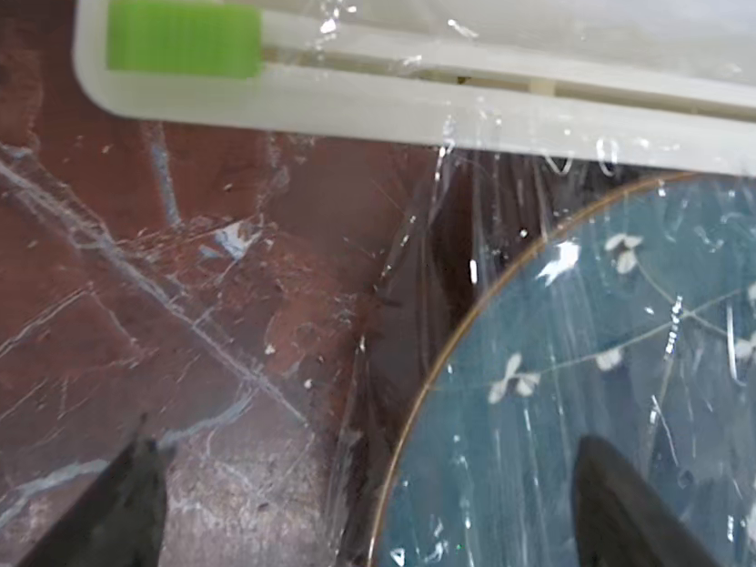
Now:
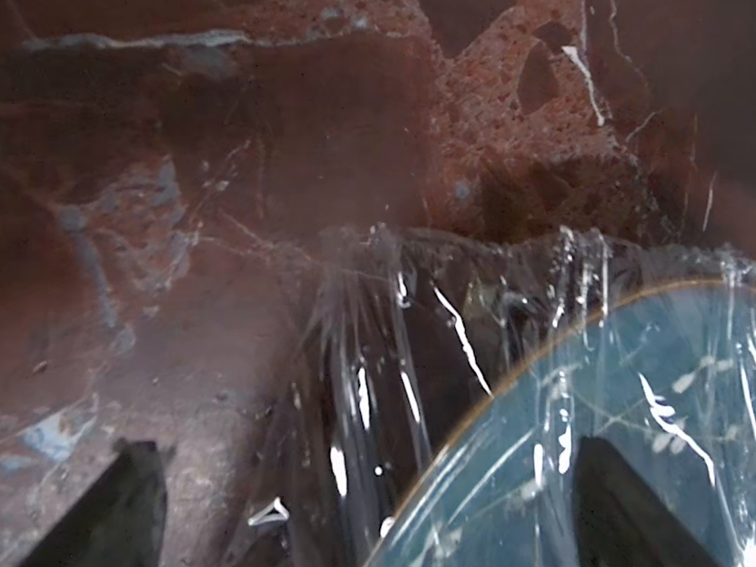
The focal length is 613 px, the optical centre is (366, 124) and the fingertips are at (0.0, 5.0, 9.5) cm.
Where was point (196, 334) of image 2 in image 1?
[329, 183]
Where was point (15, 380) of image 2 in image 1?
[211, 194]
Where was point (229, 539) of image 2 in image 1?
[353, 350]
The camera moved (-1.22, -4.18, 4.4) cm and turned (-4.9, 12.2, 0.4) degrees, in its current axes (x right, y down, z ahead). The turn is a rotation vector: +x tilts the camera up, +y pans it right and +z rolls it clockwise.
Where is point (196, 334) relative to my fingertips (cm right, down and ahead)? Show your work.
Same point in image 1: (329, 183)
Lens distortion: small
Without the rotation = (329, 183) rotated by (4.9, -12.2, -0.4) degrees = (195, 132)
Shift in y = 132 - 334 = -202 px
Pixels from centre = 132 - 124 = 8 px
Depth = (focal length * move down - pixels from centre * move ahead) / shift = (613 * (-4.18) - 8 * 4.4) / (-202) = (-2562.34 - 35.2) / (-202) = -2597.54 / (-202) = 12.9 cm
Right of the camera: about -3.6 cm
Down from the camera: about 4.1 cm
From the fingertips = (right, down, depth) - fingertips = (-3.6, 4.1, 12.9) - (0.0, 5.0, 9.5) = (-3.6, -0.9, 3.4) cm
Would closing now pinch that exact spot? no
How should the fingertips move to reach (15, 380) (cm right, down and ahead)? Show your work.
Same point in image 1: (211, 194)
Lens distortion: small
Without the rotation = (211, 194) rotated by (4.9, -12.2, -0.4) degrees = (64, 146)
Shift in y = 146 - 380 = -234 px
Pixels from centre = 146 - 124 = 22 px
Depth = (focal length * move down - pixels from centre * move ahead) / shift = (613 * (-4.18) - 22 * 4.4) / (-234) = (-2562.34 - 96.8) / (-234) = -2659.14 / (-234) = 11.4 cm
Right of the camera: about -6.6 cm
Down from the camera: about 4.5 cm
From the fingertips = (right, down, depth) - fingertips = (-6.6, 4.5, 11.4) - (0.0, 5.0, 9.5) = (-6.6, -0.5, 1.9) cm
Would closing now pinch that exact spot? no
